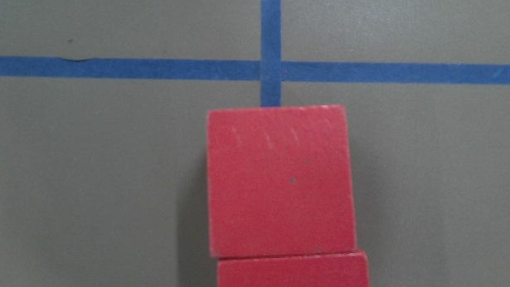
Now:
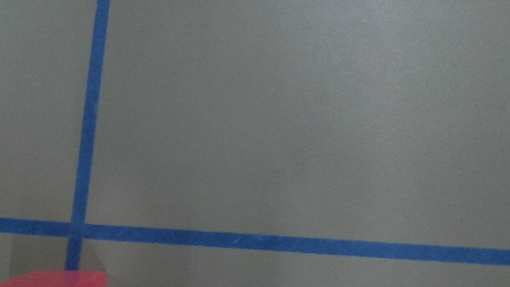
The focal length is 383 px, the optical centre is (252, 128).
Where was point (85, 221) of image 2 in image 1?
[279, 59]
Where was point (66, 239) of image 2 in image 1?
[255, 84]
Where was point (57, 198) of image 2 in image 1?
[235, 30]
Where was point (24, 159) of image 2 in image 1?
out of view
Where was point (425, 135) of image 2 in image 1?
out of view
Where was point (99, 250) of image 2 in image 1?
[304, 96]
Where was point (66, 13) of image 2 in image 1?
out of view
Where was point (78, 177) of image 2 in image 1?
[262, 0]
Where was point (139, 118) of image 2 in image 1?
out of view
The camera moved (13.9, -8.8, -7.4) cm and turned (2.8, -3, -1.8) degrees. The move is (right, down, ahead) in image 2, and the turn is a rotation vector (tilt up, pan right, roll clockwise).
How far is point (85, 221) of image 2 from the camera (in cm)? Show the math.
Match in image 1: (279, 59)
Lens distortion: small
With the camera's turn undone = (279, 59) rotated by (-2.8, 3, 1.8) degrees = (301, 79)
Parallax in x = 301 - 85 = 216 px
Pixels from centre = 301 - 252 = 49 px
Depth = (focal length × move right - pixels from centre × move ahead) / parallax = (383 × 13.9 - 49 × (-7.4)) / 216 = (5323.7 - (-362.6)) / 216 = 5686.3 / 216 = 26.3 cm
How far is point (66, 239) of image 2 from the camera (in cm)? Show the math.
Match in image 1: (255, 84)
Lens distortion: small
With the camera's turn undone = (255, 84) rotated by (-2.8, 3, 1.8) degrees = (276, 103)
Parallax in x = 276 - 66 = 210 px
Pixels from centre = 276 - 252 = 24 px
Depth = (focal length × move right - pixels from centre × move ahead) / parallax = (383 × 13.9 - 24 × (-7.4)) / 210 = (5323.7 - (-177.6)) / 210 = 5501.3 / 210 = 26.2 cm
